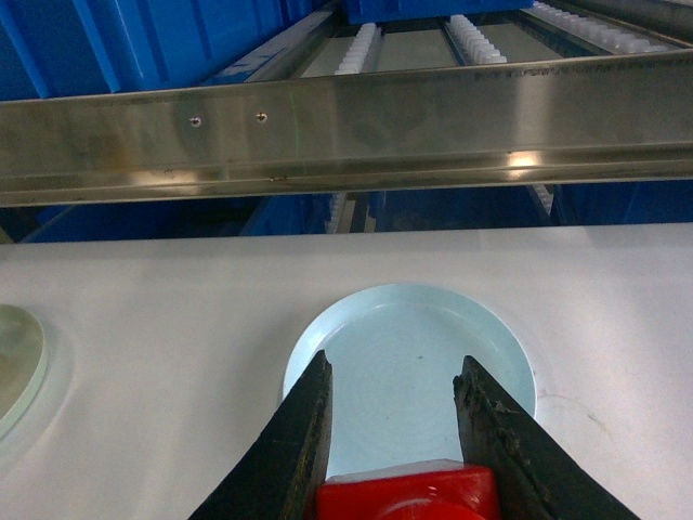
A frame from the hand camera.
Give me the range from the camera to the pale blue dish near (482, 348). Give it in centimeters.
35.6 centimeters
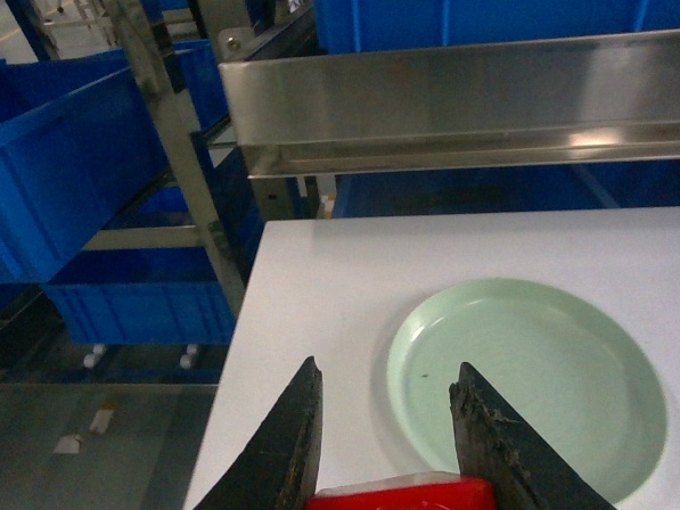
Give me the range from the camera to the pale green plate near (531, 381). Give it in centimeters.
33.0 centimeters
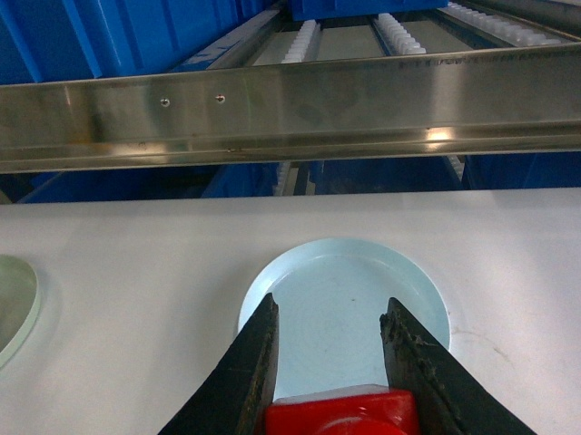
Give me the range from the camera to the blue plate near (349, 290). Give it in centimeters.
36.4 centimeters
